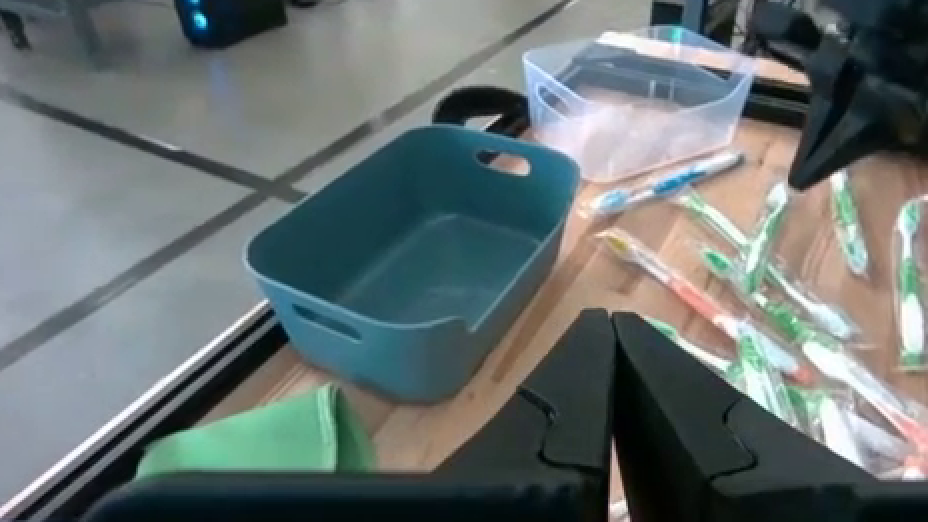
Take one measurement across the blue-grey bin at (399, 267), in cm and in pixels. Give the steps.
True size ≈ 21.8 cm
Opposite edges: (302, 353), (566, 158)
Apparent size = √((566 − 302)² + (353 − 158)²) = 328 px
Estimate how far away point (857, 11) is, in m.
0.36
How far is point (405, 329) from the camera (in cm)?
32.2
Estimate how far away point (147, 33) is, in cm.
334.7
